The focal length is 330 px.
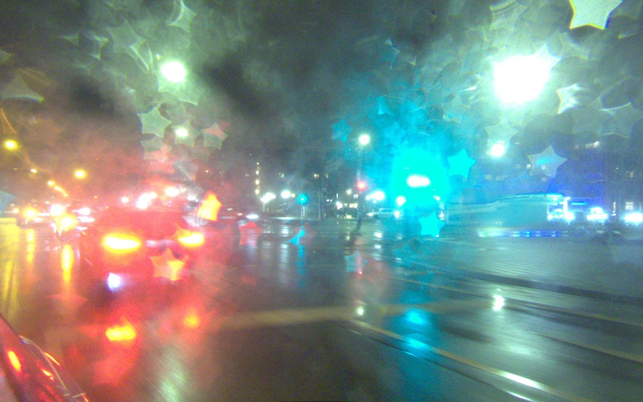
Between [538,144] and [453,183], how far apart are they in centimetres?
8233

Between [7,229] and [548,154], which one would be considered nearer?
[7,229]

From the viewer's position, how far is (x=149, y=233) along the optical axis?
5941 millimetres

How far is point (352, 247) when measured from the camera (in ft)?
44.7

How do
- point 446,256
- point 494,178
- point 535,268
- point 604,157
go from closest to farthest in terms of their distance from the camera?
point 535,268 < point 446,256 < point 494,178 < point 604,157

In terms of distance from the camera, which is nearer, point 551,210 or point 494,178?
point 494,178

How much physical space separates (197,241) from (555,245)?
13.5m

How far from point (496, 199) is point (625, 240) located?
5.93m

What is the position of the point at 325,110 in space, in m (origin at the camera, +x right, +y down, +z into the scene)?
(0.06, -0.57, 2.20)

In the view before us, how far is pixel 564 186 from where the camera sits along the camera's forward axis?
79627mm

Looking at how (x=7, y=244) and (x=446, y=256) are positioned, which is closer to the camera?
(x=446, y=256)

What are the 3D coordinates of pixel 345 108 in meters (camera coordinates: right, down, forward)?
(0.19, -0.58, 2.16)

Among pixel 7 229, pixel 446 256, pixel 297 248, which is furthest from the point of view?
pixel 7 229

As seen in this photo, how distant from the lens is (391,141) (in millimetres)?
60556

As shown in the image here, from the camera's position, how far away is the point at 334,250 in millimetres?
12406

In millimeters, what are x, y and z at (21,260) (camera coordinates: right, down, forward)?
(-7975, 1594, 9038)

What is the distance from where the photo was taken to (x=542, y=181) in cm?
7780

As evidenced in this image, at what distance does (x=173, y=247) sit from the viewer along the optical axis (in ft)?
20.2

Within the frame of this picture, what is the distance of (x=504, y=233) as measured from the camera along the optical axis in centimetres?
1810

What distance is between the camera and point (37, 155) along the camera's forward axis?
229 ft

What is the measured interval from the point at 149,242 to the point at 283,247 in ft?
22.7

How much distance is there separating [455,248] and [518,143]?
76543 mm

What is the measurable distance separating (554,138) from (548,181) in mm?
10135
